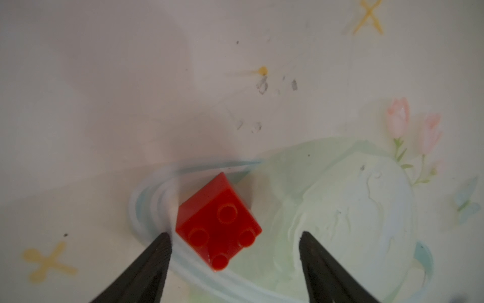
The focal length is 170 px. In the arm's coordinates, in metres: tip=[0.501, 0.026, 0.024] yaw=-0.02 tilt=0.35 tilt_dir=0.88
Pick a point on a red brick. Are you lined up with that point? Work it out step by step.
Red brick: pixel (217, 223)
Going straight down, the gripper lands at: (237, 242)
Gap right in the picture ~ -0.011 m
Gap up in the picture ~ 0.016 m
Picture right, in the arm's axes = (cos(yaw), sin(yaw)) = (cos(-0.02), sin(-0.02)) = (1.000, -0.020)
Picture up, in the arm's axes = (-sin(yaw), cos(yaw)) = (0.020, 1.000)
Move = gap right * picture right + gap up * picture up = -0.011 * (1.000, -0.020) + 0.016 * (0.020, 1.000) = (-0.011, 0.016) m
Target = tip + move = (0.501, 0.026) + (-0.011, 0.016) = (0.490, 0.042) m
Length of the move = sqrt((-0.011)**2 + 0.016**2) = 0.019 m
Lined up (within 0.02 m)? 0.019 < 0.02, so yes
